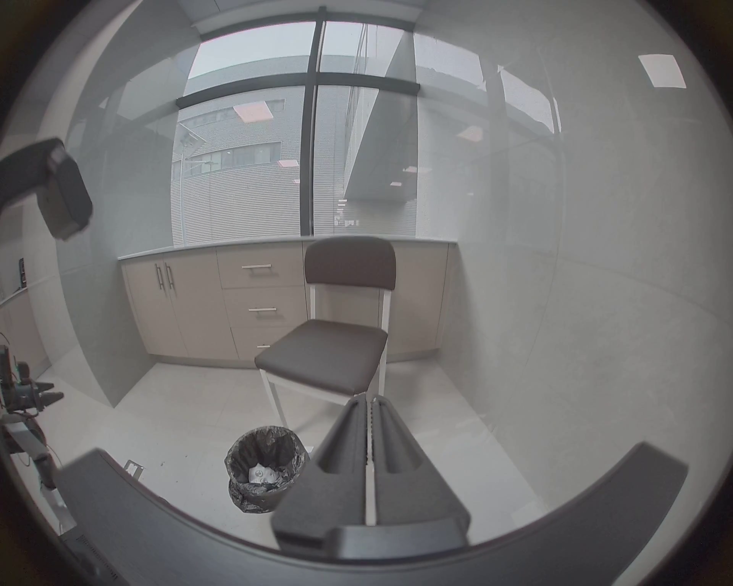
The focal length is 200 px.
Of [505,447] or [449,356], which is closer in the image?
[505,447]

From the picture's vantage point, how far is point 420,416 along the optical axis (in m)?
0.844

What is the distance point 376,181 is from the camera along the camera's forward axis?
1.350 meters

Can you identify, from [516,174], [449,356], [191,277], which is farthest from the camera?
[449,356]

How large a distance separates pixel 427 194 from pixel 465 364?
111.9cm

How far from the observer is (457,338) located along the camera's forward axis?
1.025 metres

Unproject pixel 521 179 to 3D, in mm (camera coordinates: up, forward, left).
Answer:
(413, 538, -566)

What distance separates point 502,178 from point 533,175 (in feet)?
0.501

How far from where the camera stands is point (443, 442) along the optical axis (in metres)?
0.699

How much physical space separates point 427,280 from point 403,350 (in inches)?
17.65

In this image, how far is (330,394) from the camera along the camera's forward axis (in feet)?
1.687

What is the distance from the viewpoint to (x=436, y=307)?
3.660 ft

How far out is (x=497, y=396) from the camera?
70.0 cm

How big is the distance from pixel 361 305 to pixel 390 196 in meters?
0.897

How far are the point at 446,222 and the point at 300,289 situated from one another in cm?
90.2

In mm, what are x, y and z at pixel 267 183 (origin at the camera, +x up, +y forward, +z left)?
(782, 1212, 697)

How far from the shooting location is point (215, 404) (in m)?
0.810

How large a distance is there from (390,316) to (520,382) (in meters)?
0.705

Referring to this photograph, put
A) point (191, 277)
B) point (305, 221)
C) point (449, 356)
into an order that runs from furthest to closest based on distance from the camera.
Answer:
point (305, 221) → point (449, 356) → point (191, 277)

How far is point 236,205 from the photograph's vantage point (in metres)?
1.227

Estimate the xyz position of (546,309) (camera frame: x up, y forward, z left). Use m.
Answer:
(-0.051, 0.503, -0.591)

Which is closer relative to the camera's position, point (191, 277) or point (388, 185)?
point (191, 277)

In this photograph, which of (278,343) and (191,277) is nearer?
(278,343)
